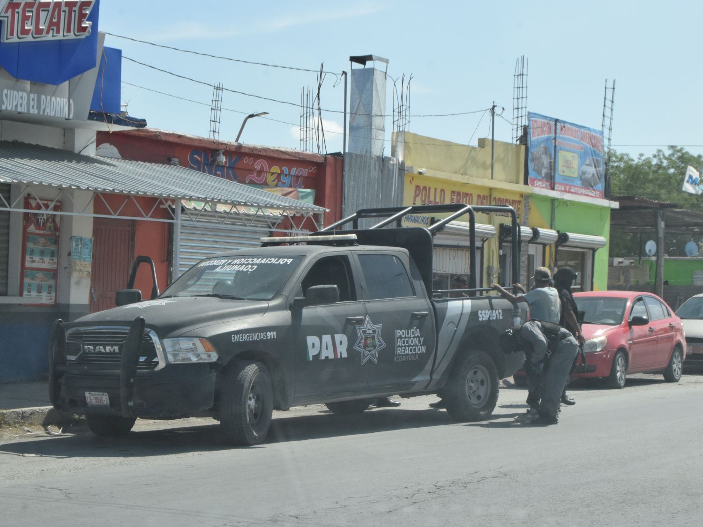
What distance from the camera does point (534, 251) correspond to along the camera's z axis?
25416 mm

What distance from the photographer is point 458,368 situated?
10449 millimetres

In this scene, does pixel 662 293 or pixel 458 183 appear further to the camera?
pixel 662 293

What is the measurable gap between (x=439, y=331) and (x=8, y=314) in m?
6.59

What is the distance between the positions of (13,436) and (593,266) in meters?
21.9

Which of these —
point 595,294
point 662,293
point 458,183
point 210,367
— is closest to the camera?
point 210,367

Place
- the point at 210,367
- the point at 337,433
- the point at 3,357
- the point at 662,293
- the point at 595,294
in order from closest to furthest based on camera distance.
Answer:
1. the point at 210,367
2. the point at 337,433
3. the point at 3,357
4. the point at 595,294
5. the point at 662,293

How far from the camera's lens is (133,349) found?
793 centimetres

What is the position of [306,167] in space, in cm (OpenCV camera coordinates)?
(-90, -192, 1841)

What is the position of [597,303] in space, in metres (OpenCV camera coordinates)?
(4.24, 0.69, 15.95)

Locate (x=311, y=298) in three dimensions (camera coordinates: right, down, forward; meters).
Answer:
(-0.38, 0.33, 8.69)

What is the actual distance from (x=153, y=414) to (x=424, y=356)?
322cm

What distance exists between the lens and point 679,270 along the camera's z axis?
5323 centimetres

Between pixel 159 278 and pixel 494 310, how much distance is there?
22.4 feet

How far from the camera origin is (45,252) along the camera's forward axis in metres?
13.7

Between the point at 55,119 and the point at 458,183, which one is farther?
the point at 458,183

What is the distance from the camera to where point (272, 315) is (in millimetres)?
8567

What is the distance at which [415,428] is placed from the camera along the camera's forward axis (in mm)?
10010

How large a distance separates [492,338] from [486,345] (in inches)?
4.5

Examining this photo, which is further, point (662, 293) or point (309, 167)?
point (662, 293)

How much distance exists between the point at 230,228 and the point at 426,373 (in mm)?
7379

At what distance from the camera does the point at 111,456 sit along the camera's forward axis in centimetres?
810

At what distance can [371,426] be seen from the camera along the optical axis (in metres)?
10.3
